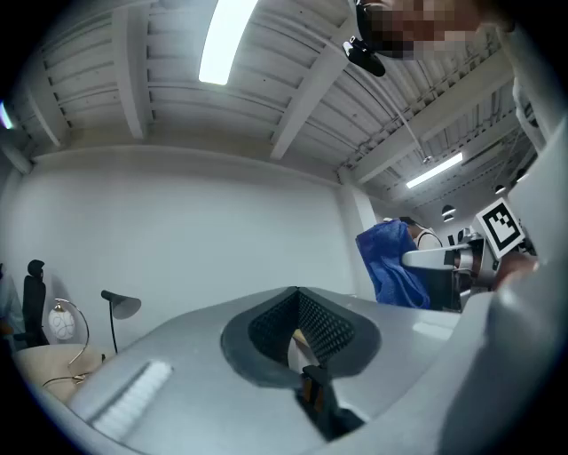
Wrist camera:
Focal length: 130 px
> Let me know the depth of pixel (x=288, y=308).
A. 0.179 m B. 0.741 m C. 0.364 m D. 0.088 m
D
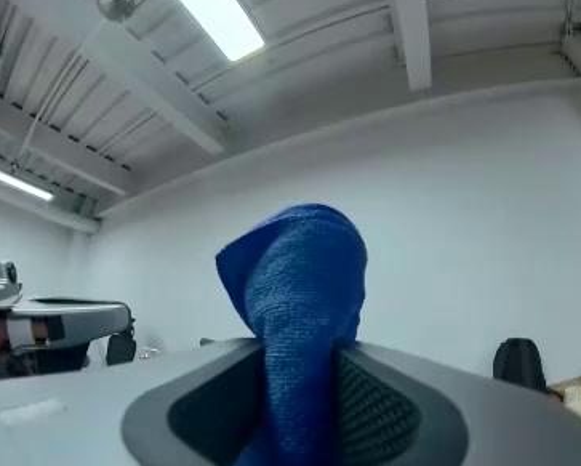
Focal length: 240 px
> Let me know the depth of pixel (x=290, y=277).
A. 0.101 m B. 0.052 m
A
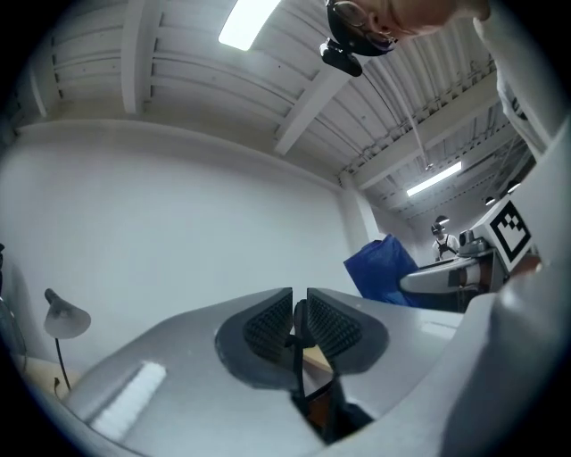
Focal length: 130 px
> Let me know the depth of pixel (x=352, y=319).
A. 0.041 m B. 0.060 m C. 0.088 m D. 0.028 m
B
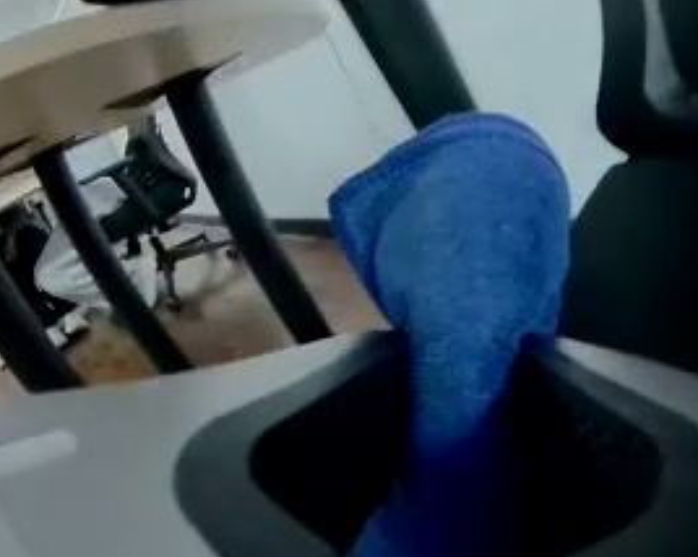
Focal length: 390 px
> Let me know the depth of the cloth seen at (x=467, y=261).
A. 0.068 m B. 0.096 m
B
